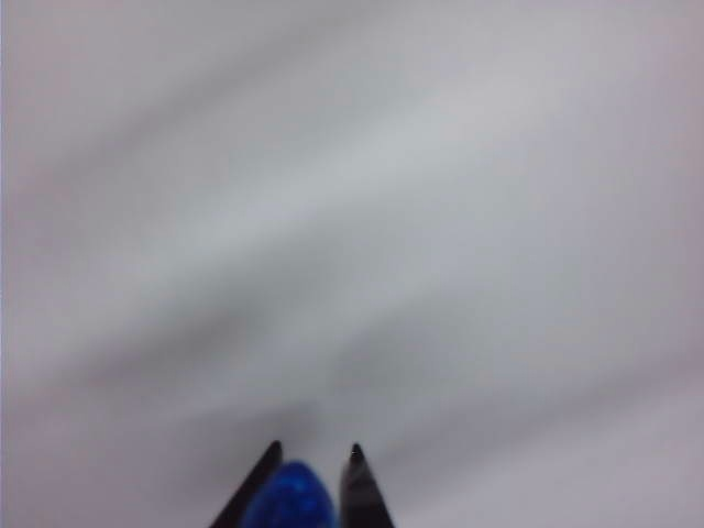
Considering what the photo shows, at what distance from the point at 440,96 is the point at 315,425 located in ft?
0.273

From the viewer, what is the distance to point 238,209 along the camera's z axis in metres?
0.107

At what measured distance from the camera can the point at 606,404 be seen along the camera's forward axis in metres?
0.129

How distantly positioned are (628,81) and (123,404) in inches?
5.26

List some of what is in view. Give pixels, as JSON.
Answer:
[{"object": "cap", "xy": [294, 501]}]

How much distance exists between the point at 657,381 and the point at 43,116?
0.500 ft

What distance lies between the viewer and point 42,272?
10.9 cm

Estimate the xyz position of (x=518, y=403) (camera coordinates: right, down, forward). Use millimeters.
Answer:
(40, 35, 127)

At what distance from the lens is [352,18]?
96 mm

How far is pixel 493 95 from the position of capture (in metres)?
0.102

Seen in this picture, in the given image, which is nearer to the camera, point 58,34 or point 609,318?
point 58,34

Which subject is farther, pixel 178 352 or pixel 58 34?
pixel 178 352

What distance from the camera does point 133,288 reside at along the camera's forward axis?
112 millimetres

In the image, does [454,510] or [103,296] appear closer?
[103,296]

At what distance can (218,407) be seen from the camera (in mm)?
123

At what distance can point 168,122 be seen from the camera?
0.100m

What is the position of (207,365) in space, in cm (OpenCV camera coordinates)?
(-3.7, 2.4, 11.9)

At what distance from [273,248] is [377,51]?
0.046 metres
